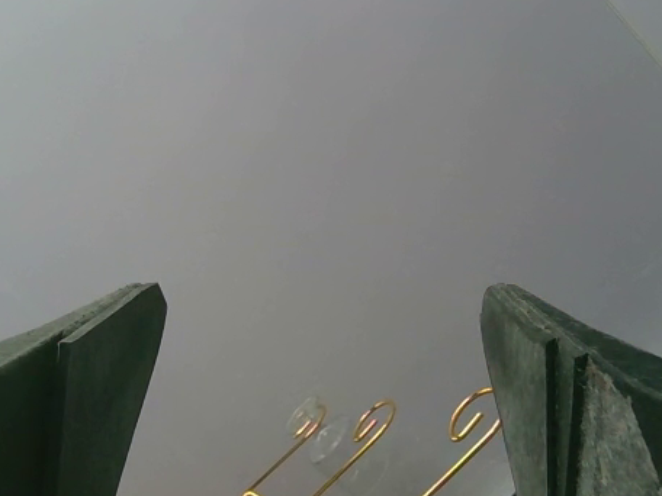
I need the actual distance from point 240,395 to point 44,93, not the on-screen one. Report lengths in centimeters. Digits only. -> 47.5
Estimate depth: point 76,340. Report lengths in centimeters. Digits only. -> 10.5
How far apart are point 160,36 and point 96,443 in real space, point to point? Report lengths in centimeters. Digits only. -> 66.6
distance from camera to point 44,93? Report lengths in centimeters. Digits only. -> 72.4
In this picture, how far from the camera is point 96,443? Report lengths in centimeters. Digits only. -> 11.4
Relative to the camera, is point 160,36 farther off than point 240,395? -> No
